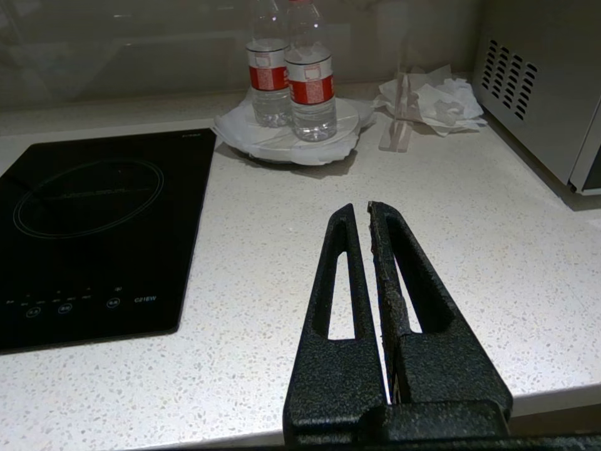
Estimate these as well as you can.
Is distance camera to the spot at pixel (x=487, y=260) smaller than 90cm? (Y/N) Answer: Y
From where this photo was taken, how far away is the spot at pixel (x=556, y=164)? (in cm) Round it. Reply in plain English. Answer: Looks like 50cm.
Estimate the camera's range to the spot at pixel (x=572, y=54). (in cm) Round it. Reply in plain English. Answer: 45cm, roughly.
Next: the spot at pixel (x=484, y=163) or the spot at pixel (x=241, y=307), which is closer to the camera? Reply in plain English. Answer: It's the spot at pixel (x=241, y=307).
